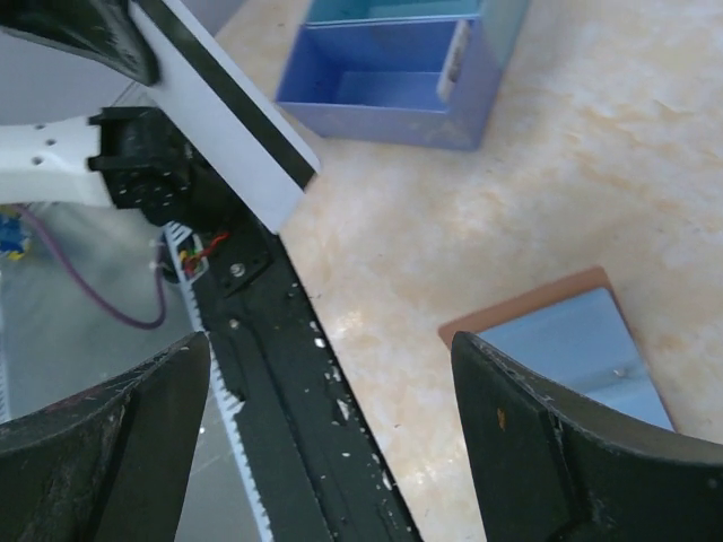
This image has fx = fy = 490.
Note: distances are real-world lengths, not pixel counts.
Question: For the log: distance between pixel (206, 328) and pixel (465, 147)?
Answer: 30.4 cm.

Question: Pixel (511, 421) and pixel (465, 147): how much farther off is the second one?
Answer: 29.8 cm.

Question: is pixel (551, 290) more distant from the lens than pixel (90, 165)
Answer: No.

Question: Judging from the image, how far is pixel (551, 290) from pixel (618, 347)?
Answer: 5.4 cm.

